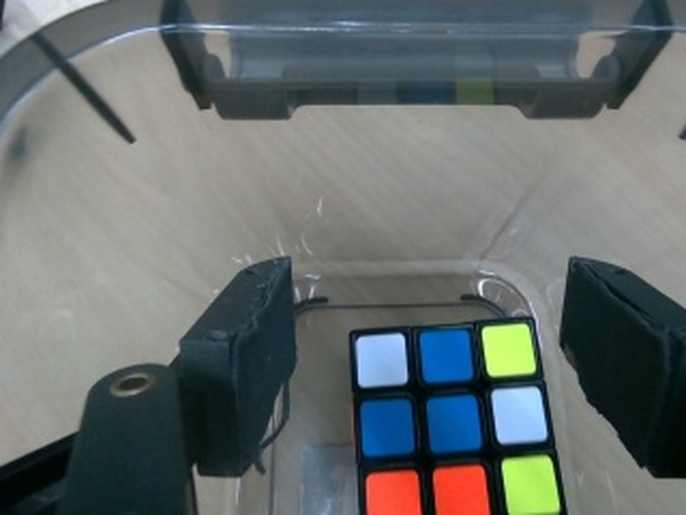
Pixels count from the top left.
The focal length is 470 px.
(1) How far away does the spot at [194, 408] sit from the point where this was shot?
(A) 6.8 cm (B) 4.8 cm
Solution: (A) 6.8 cm
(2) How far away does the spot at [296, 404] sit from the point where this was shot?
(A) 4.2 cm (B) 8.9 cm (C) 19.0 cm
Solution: (C) 19.0 cm
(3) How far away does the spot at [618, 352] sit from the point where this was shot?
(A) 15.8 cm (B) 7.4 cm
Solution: (B) 7.4 cm
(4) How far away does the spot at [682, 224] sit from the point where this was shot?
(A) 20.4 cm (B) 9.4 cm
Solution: (A) 20.4 cm
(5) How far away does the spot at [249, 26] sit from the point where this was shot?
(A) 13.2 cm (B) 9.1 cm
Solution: (B) 9.1 cm
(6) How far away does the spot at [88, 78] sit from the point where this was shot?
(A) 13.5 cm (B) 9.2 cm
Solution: (B) 9.2 cm
